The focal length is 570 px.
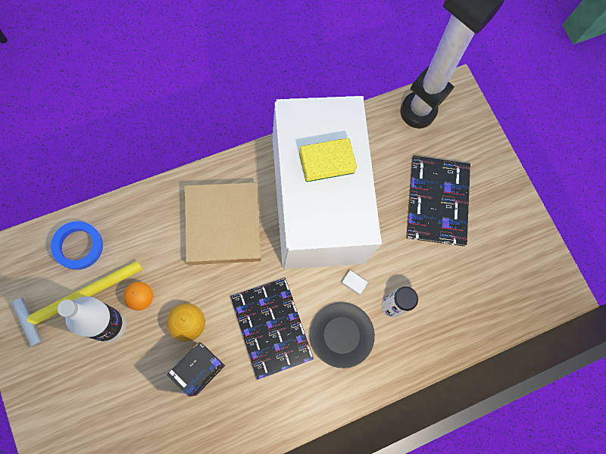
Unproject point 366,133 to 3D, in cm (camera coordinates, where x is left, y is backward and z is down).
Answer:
(-13.8, -124.6, -20.4)

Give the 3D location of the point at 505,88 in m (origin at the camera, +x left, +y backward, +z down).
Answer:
(-0.810, -2.279, -0.555)

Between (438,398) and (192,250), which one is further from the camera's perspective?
(192,250)

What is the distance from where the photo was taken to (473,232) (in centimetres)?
141.8

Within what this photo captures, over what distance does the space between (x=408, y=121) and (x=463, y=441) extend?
3.652 feet

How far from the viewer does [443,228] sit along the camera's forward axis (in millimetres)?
1400

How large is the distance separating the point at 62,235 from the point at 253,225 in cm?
43.9

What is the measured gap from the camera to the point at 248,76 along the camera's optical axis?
86.81 inches

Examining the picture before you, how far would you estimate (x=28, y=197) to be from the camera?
2.011 m

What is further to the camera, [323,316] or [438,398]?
[323,316]

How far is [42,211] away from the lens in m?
2.001

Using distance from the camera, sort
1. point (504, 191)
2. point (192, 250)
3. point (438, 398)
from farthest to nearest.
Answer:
point (504, 191)
point (192, 250)
point (438, 398)

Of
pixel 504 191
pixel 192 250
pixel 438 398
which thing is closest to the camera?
pixel 438 398

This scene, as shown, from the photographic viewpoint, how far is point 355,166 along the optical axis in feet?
3.892

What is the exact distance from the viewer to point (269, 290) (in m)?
1.330

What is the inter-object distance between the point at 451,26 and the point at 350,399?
0.815m

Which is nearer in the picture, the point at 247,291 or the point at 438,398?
the point at 438,398

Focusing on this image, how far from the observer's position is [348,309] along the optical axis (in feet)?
4.365

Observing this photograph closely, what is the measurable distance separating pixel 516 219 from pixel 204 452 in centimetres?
92.6

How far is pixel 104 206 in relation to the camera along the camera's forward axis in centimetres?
136.4

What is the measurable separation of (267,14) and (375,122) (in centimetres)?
104.7

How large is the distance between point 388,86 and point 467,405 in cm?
159.0

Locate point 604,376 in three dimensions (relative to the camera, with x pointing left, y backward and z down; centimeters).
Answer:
(-105.8, -199.9, 52.4)
